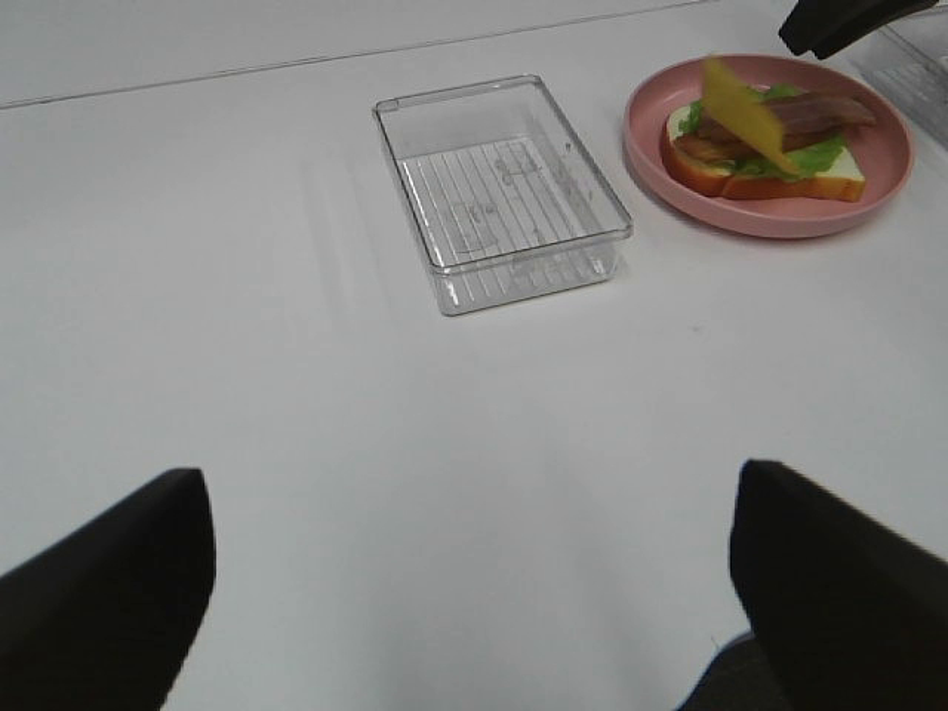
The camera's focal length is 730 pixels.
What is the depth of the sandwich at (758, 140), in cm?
53.3
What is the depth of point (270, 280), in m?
0.499
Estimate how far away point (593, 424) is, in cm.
42.0
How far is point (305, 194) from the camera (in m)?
0.558
